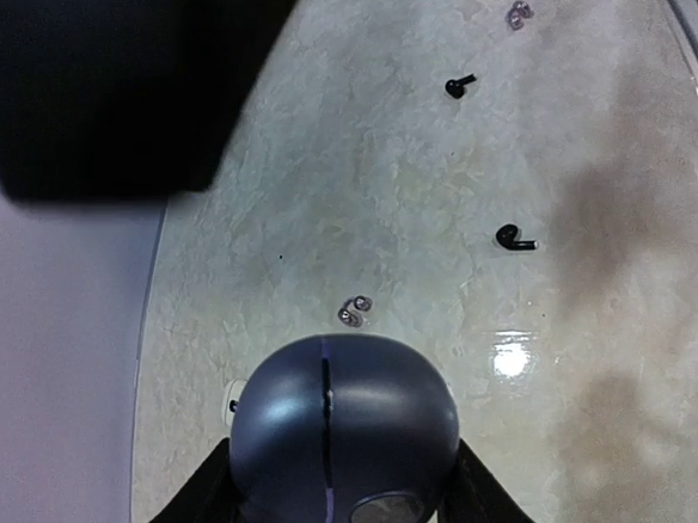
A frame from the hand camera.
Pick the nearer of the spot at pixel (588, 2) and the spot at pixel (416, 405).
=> spot at pixel (416, 405)
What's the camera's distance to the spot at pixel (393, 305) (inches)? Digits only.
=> 13.3
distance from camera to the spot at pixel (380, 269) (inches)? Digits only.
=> 13.9
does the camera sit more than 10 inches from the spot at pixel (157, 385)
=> yes
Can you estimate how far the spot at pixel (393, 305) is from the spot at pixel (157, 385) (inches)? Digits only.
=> 15.0
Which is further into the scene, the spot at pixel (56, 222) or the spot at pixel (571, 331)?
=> spot at pixel (56, 222)
